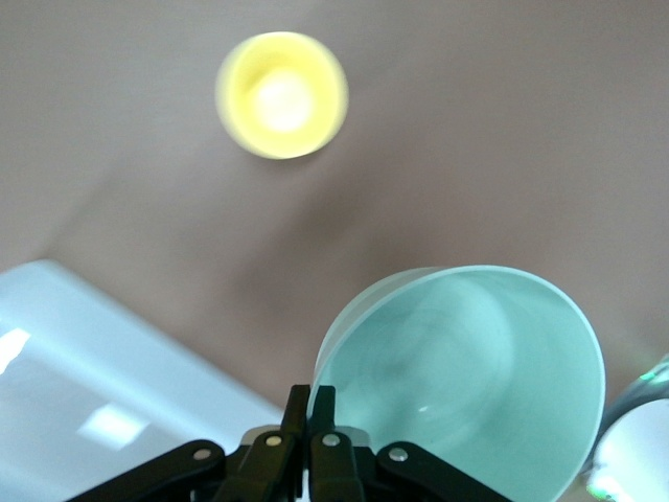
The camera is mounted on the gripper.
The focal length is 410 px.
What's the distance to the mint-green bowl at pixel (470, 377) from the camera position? ~20.9 centimeters
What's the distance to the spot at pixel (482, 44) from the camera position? ~34.2 centimeters
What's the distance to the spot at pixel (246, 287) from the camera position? ~38.8 centimeters
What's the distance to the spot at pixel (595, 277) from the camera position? ~45.0 centimeters
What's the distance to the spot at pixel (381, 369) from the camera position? ~20.3 centimeters
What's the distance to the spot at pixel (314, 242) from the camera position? ~38.3 centimeters
